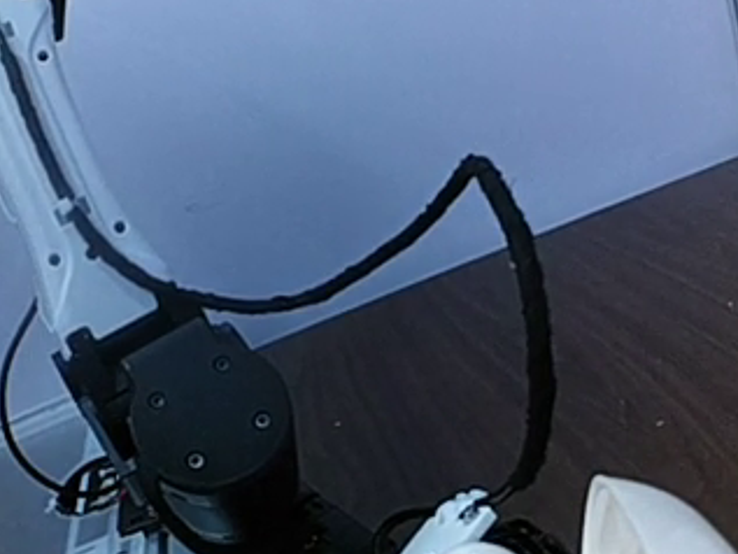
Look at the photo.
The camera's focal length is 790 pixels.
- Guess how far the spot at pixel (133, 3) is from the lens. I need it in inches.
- 27.9 inches
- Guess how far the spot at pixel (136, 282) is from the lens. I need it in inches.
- 13.6 inches
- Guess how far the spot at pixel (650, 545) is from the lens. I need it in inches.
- 2.9 inches
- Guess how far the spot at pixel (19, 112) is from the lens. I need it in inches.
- 13.3 inches
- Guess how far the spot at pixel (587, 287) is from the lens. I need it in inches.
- 26.3 inches
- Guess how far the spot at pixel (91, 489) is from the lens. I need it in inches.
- 24.5 inches
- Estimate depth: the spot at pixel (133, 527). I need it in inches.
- 21.3 inches
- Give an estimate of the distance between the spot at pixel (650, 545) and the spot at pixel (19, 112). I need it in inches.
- 13.5 inches
